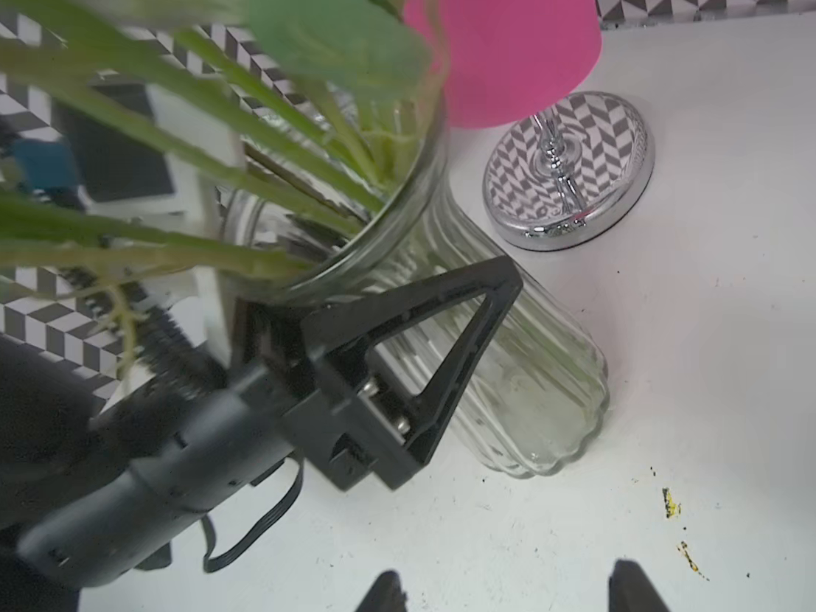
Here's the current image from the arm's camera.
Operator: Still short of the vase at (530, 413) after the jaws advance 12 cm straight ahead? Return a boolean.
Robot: true
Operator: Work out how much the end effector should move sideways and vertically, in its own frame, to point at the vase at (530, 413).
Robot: right 3.7 cm, down 8.0 cm
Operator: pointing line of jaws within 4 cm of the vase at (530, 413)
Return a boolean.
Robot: false
